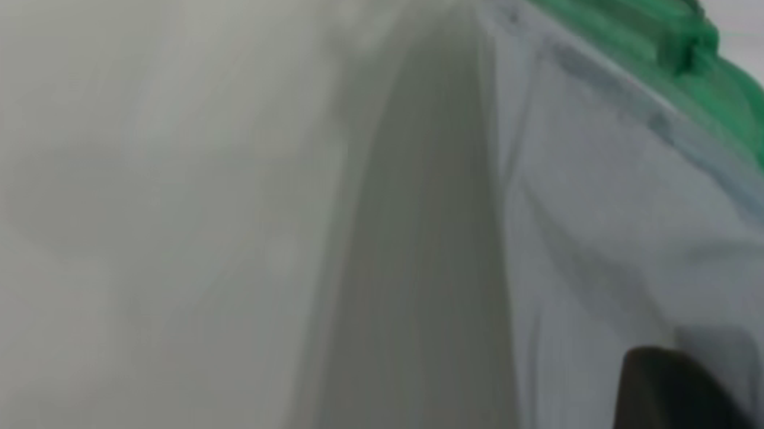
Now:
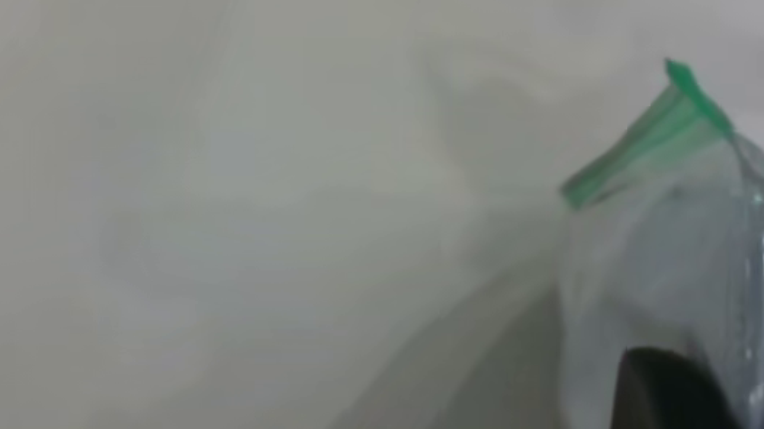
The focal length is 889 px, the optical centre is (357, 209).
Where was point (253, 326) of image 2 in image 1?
[92, 192]
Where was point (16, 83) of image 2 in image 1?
out of view
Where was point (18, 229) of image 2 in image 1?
out of view
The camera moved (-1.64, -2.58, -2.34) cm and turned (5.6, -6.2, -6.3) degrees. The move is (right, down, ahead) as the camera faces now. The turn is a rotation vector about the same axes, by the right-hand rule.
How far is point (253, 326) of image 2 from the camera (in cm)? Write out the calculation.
Match in image 1: (92, 192)
Lens distortion: small
With the camera's turn undone = (92, 192) rotated by (-5.6, 6.2, 6.3) degrees = (192, 255)
Shift in y = 255 - 326 = -71 px
Pixels from centre = 255 - 209 = 46 px
Depth = (focal length * move down - pixels from centre * move ahead) / shift = (889 * (-2.58) - 46 * (-2.34)) / (-71) = (-2293.62 - (-107.64)) / (-71) = -2185.98 / (-71) = 30.8 cm
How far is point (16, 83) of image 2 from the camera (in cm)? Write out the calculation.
Match in image 1: out of view, so can't triangulate
Depth by eye: about 34.5 cm
